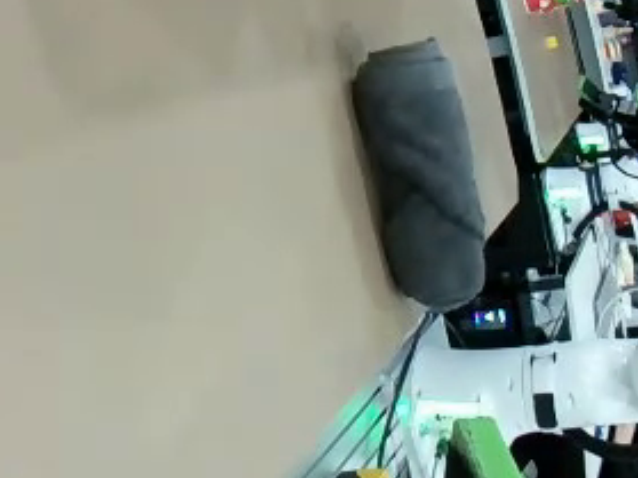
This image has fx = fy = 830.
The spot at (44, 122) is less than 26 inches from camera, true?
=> yes
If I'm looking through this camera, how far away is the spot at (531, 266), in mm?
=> Approximately 2099 millimetres.
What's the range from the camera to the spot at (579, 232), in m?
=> The camera is 2.107 metres from the spot at (579, 232).
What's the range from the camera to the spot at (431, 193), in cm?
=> 62.7 centimetres or so.
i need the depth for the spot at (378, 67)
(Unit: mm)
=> Roughly 625 millimetres from the viewpoint.
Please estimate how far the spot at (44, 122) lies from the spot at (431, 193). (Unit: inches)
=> approx 14.0 inches
